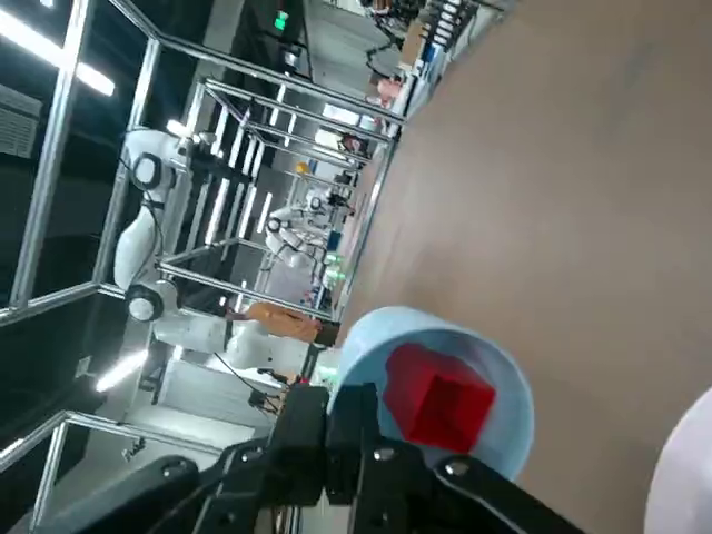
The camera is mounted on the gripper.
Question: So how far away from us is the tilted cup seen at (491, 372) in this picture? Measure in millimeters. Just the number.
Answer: 168

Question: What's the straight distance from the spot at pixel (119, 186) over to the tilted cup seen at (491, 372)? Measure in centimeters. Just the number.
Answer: 215.8

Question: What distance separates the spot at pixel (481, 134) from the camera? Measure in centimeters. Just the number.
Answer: 74.8

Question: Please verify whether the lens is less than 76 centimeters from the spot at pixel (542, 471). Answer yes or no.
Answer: Yes.

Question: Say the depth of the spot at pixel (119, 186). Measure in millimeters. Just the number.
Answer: 1947

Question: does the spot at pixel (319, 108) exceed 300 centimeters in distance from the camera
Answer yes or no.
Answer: Yes.

